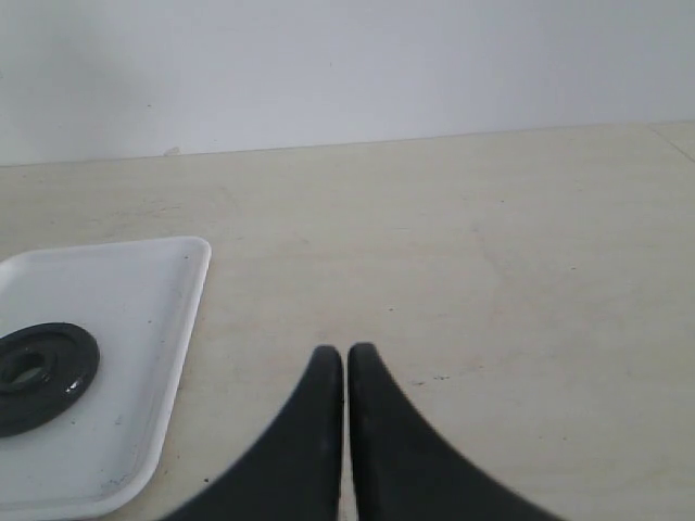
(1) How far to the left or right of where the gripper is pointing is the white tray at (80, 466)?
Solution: left by 0.150 metres
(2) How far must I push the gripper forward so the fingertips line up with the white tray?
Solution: 0.146 metres
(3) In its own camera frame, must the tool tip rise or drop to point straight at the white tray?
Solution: down
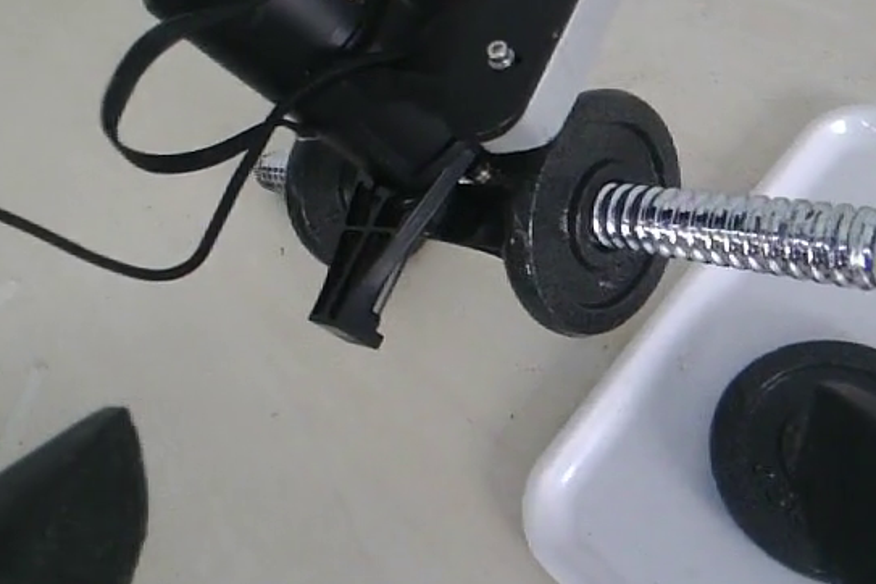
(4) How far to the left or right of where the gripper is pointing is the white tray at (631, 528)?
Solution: right by 0.070 metres
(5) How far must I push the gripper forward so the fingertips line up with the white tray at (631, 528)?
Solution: 0.163 metres
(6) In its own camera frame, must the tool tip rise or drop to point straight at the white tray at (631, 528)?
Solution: down
